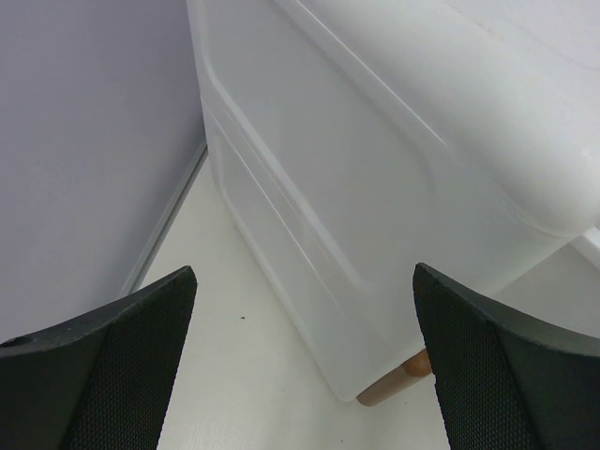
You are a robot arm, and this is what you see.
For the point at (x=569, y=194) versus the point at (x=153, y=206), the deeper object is the point at (x=153, y=206).
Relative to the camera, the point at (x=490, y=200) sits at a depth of 14 cm.
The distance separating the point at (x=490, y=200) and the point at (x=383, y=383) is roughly 26 cm.
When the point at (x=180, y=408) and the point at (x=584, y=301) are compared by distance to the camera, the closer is the point at (x=584, y=301).
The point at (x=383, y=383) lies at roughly 34 cm from the camera.
